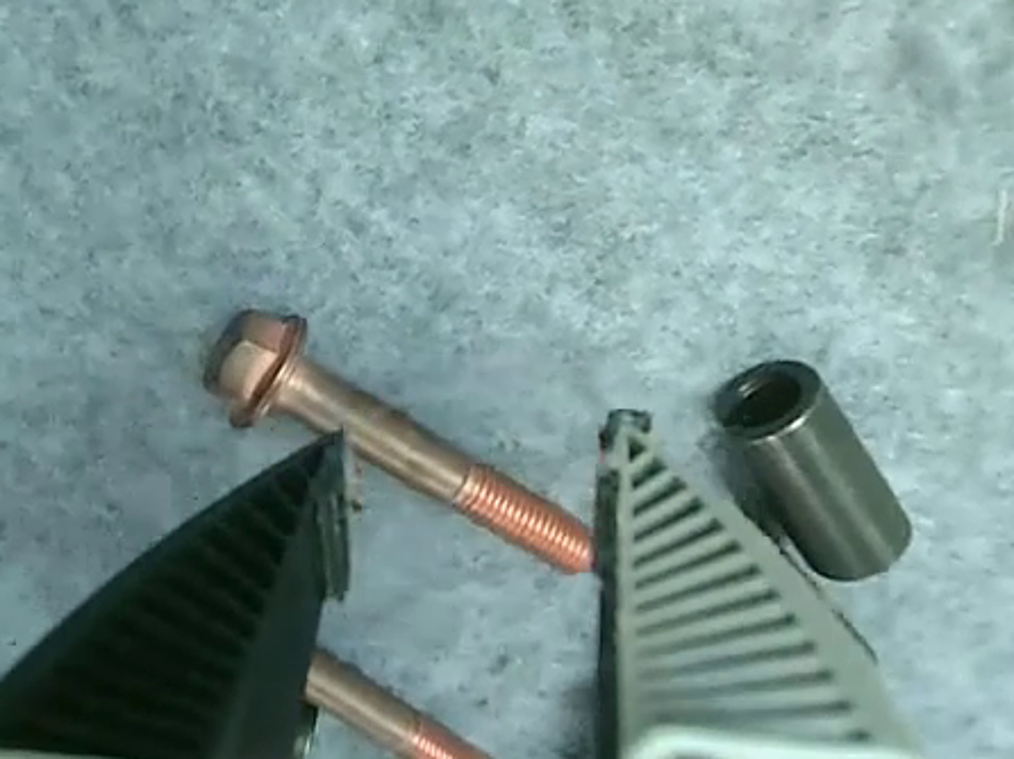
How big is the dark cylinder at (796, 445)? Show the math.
Real size ≈ 3.8 cm
Endpoints: (748, 370), (879, 572)
Size in the image = √((879 - 748)² + (572 - 370)²) = 241 px
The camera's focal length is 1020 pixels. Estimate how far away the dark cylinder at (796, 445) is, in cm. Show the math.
Distance from the camera = focal length × real size / size in the image = 1020 × 3.8 / 241 = 16.1 cm
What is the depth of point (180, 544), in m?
0.11
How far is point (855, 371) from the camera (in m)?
0.17
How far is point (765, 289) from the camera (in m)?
0.16
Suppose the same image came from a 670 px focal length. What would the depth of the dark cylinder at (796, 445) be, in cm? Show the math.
Distance from the camera = focal length × real size / size in the image = 670 × 3.8 / 241 = 10.6 cm
